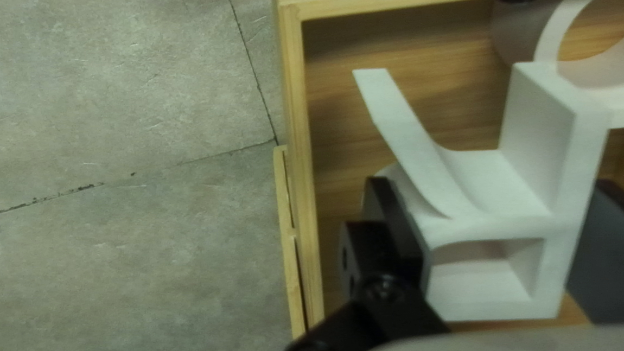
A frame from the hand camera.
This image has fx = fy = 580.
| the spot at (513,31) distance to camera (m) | 0.214 |
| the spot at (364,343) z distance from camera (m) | 0.107 |
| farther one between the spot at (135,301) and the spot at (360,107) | spot at (135,301) |
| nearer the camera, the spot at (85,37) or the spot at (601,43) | spot at (601,43) |
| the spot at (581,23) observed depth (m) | 0.238 |
